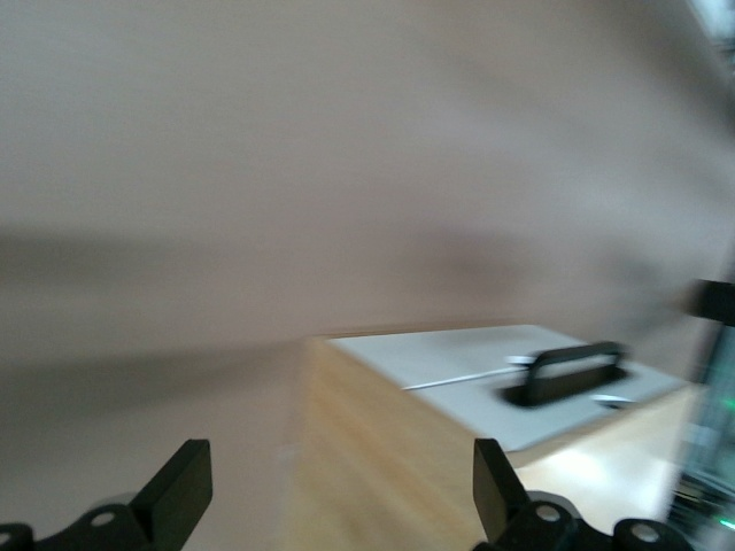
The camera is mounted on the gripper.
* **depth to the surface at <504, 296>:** 57.6 cm
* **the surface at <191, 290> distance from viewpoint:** 31.0 cm
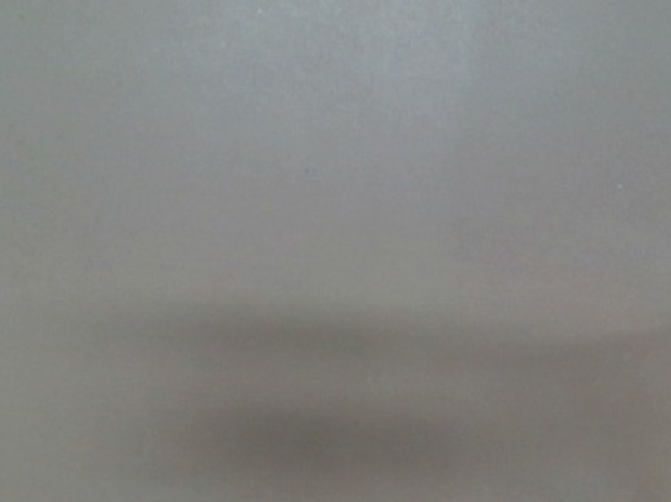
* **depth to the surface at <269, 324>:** 57.2 cm
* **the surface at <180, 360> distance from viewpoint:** 58.1 cm
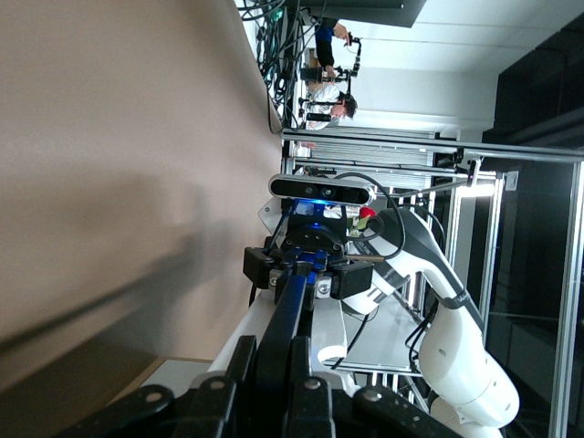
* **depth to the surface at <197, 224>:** 52.3 cm
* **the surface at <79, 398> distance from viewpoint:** 28.2 cm
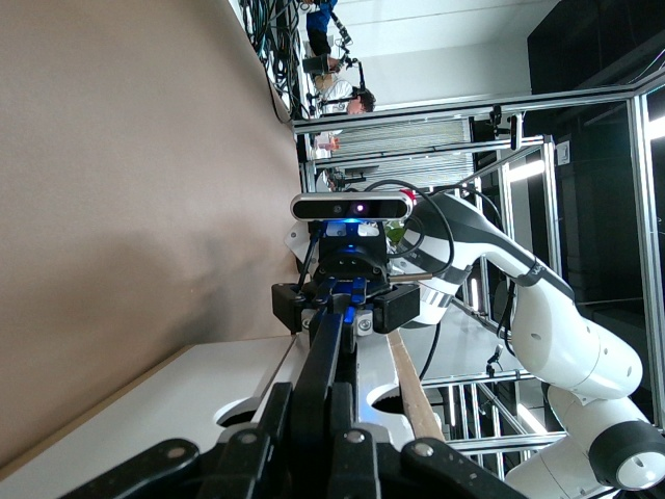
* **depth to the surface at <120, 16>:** 34.4 cm
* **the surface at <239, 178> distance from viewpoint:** 67.1 cm
